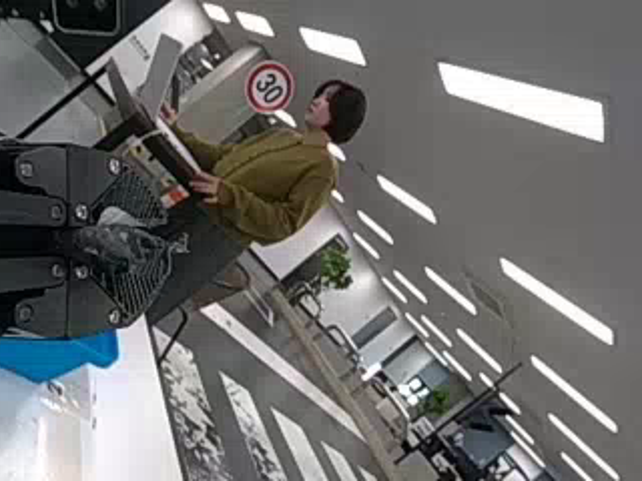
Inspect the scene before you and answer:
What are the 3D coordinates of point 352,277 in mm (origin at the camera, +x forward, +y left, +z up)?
(8609, -598, -729)

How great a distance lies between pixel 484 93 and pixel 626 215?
1202 mm

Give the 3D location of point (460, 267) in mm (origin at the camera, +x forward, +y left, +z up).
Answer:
(6079, -1911, -373)

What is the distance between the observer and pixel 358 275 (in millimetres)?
8639

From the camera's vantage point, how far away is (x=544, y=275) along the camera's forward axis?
4.27 m

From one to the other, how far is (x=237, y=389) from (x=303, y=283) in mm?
5046

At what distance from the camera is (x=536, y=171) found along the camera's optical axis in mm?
3300

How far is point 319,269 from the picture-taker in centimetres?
854.0

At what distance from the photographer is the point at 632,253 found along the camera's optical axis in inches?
118.06

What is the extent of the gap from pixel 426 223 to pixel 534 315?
5.818 ft

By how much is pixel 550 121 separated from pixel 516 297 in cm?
302.5

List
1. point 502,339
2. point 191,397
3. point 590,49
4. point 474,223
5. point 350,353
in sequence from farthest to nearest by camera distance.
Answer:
1. point 350,353
2. point 502,339
3. point 474,223
4. point 191,397
5. point 590,49

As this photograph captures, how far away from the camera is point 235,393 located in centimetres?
323.2

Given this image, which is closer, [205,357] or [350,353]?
[205,357]

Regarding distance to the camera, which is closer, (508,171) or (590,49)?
(590,49)

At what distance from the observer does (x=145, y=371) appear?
25.40 inches

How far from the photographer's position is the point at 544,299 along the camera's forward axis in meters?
4.46
